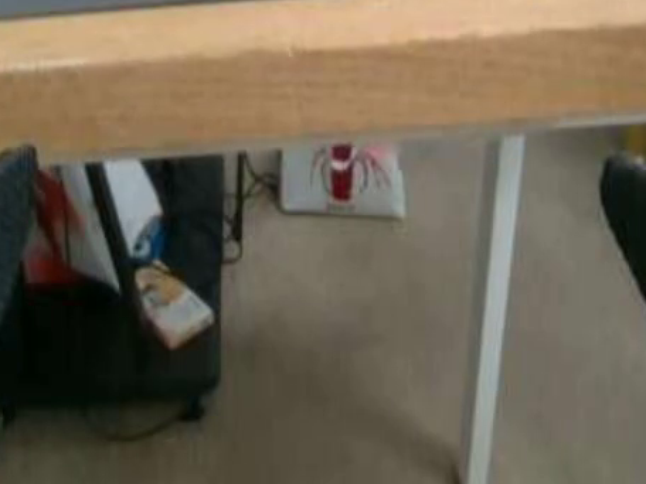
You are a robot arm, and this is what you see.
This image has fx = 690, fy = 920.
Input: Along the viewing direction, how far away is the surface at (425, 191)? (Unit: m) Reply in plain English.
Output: Approximately 1.7 m.
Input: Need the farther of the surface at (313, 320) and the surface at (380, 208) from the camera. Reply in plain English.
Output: I'd go with the surface at (380, 208).
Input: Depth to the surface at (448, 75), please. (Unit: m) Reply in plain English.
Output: I'd say 0.2 m.
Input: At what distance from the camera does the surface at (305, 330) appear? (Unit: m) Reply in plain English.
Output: 1.3 m.
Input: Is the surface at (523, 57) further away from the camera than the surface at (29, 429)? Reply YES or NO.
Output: NO.
